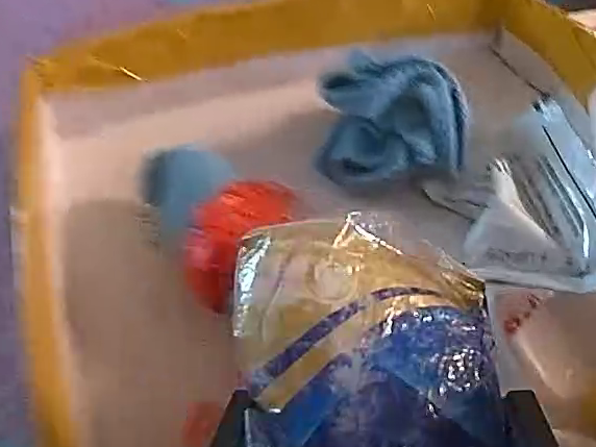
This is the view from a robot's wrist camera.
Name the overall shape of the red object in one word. Round
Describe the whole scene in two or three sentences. A shallow box with a yellow rim and a pale inside holds a mix of small items. There is a crumpled blue cloth, a red round object next to a bluish one, and some white packaging on the right. A shiny blue and gold packet is close to the camera, between the dark tips of a gripper.
Find the true width of the blue cloth at (397, 132). In m, please. Roughly is fine. Approximately 0.05 meters
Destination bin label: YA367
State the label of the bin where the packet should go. Bin YA367
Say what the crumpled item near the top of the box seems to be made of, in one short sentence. It seems to be made of soft fabric.
